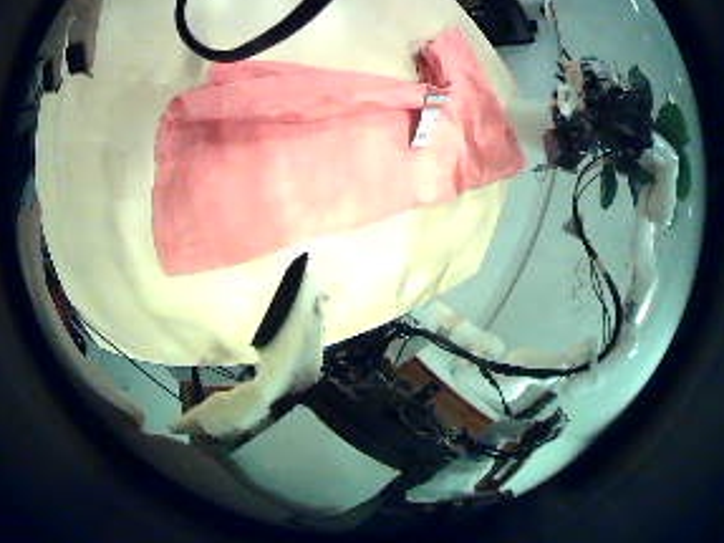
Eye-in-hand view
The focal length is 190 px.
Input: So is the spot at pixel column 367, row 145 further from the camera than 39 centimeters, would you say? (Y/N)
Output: N
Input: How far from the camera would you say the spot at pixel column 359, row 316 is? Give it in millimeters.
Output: 431 millimeters
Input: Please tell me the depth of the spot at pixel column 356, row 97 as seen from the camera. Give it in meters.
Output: 0.118 meters
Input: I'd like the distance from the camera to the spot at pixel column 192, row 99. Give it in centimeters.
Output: 6.8 centimeters
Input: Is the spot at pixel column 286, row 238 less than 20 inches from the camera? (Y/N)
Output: Y
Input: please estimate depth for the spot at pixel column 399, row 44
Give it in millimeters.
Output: 123 millimeters
